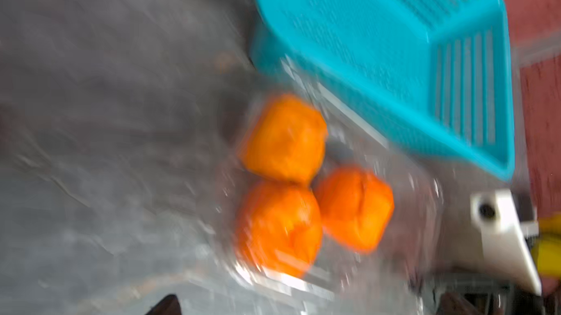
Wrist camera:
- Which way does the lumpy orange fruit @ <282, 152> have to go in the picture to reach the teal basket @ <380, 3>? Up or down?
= up
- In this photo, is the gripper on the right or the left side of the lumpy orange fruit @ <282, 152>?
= right
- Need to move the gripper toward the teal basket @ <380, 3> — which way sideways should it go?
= right
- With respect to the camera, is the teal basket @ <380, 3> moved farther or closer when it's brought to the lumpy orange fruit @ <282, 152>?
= closer
